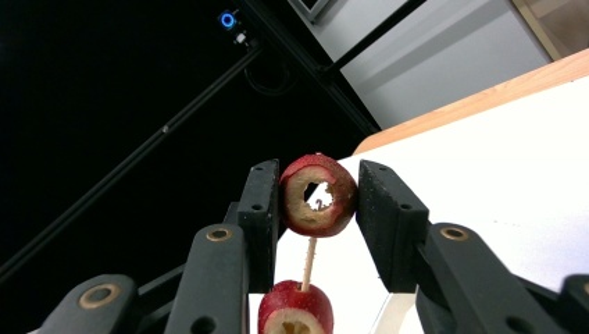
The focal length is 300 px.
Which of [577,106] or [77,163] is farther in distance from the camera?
[77,163]

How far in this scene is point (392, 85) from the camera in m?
1.703

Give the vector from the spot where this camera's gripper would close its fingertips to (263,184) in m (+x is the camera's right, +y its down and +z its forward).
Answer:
(-0.018, -0.003, -0.025)

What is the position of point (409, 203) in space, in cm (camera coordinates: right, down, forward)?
(2.8, 0.9, 7.4)

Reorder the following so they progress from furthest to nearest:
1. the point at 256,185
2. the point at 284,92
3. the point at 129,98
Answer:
the point at 284,92 → the point at 129,98 → the point at 256,185

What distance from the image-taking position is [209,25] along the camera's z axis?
4.627 feet

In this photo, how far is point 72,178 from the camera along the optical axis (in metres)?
1.084

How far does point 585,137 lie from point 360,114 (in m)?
1.428

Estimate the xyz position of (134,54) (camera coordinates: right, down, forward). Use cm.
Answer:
(-65.4, -46.3, 123.1)

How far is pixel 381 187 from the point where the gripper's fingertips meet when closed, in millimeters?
33

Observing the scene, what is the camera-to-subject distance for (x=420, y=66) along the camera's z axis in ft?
5.037

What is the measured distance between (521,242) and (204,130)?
4.208 feet

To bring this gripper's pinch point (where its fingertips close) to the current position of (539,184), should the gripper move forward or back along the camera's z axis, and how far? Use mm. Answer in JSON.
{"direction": "forward", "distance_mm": 123}

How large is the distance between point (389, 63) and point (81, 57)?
1.427 meters

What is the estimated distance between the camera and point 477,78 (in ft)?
4.600

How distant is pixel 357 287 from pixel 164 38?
4.450 feet

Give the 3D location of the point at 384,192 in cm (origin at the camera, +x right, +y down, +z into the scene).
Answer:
(2.4, 0.7, 8.1)

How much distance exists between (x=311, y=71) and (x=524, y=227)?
1.371m

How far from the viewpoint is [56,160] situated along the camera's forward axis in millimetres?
1065

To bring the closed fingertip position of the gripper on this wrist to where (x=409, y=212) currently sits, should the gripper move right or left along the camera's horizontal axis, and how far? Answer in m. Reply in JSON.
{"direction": "right", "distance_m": 0.018}

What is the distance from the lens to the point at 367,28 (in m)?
1.558

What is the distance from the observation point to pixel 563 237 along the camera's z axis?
0.638 ft

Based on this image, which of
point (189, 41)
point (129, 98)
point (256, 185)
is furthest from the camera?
point (189, 41)

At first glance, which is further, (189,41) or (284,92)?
(284,92)

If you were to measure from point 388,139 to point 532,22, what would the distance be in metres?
1.075

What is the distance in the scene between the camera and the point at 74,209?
1.060 metres

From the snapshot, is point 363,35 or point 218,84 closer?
point 218,84
